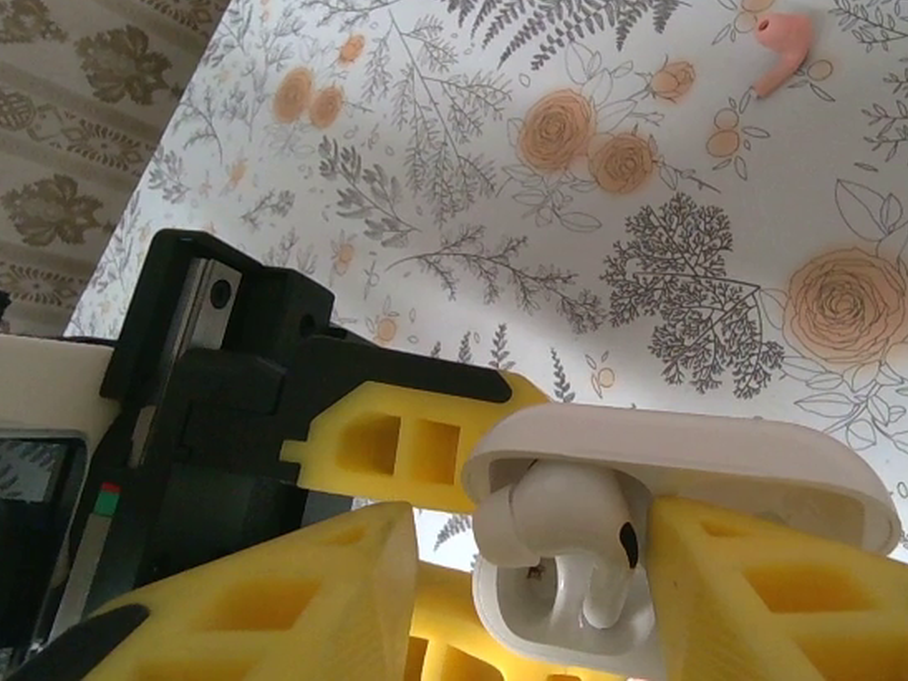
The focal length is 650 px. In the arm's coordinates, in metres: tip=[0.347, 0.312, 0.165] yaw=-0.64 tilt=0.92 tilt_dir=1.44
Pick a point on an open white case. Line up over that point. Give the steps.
Open white case: pixel (686, 466)
Spot straight below the gripper: (533, 529)
Offset right in the picture ≈ 0.023 m
Offset up in the picture ≈ 0.007 m
Picture right, in the arm's axes = (cos(yaw), sin(yaw)) = (cos(-0.64), sin(-0.64)) = (0.802, -0.597)
Picture up, in the arm's axes = (-sin(yaw), cos(yaw)) = (0.597, 0.802)
Move = offset right × picture right + offset up × picture up = 0.023 × (0.802, -0.597) + 0.007 × (0.597, 0.802) = (0.023, -0.008) m
Target = tip + move = (0.347, 0.312) + (0.023, -0.008) = (0.370, 0.304) m
Distance to move = √(0.023² + (-0.008)²) = 0.024 m
Lined up before the move (within 0.02 m)? 0.024 ≥ 0.02, so no
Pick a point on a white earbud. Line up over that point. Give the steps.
White earbud: pixel (564, 536)
Spot straight below the gripper: (533, 529)
Offset right in the picture ≈ 0.007 m
Offset up in the picture ≈ -0.001 m
Picture right, in the arm's axes = (cos(yaw), sin(yaw)) = (cos(-0.64), sin(-0.64)) = (0.802, -0.597)
Picture up, in the arm's axes = (-sin(yaw), cos(yaw)) = (0.597, 0.802)
Move = offset right × picture right + offset up × picture up = 0.007 × (0.802, -0.597) + (-0.001) × (0.597, 0.802) = (0.005, -0.005) m
Target = tip + move = (0.347, 0.312) + (0.005, -0.005) = (0.352, 0.307) m
Distance to move = √(0.005² + (-0.005)²) = 0.007 m
Lined up before the move (within 0.02 m)? 0.007 < 0.02, so yes
